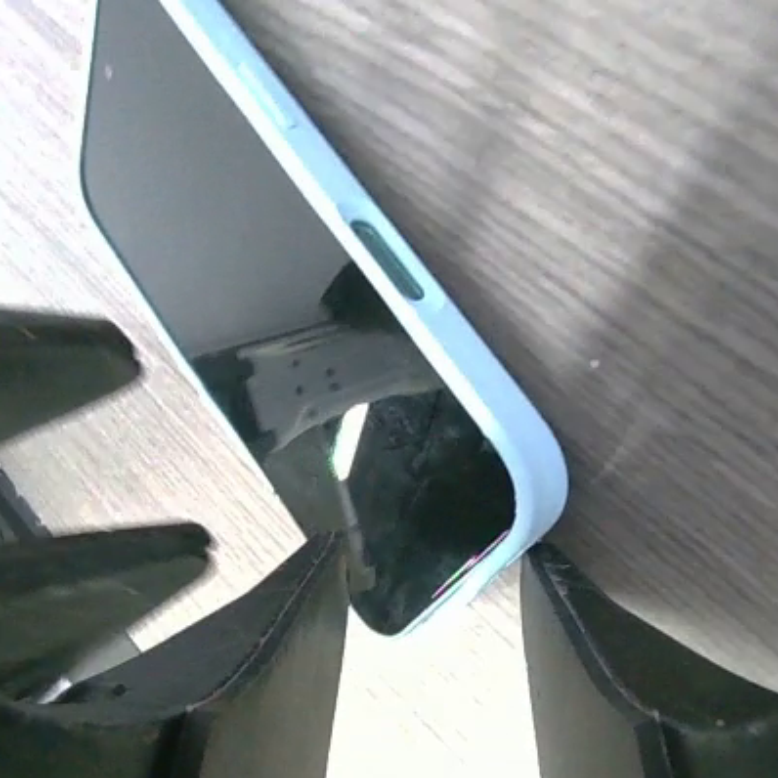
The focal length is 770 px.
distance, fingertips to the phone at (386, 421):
2.8 cm
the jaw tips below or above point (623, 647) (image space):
above
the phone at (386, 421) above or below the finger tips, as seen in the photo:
above
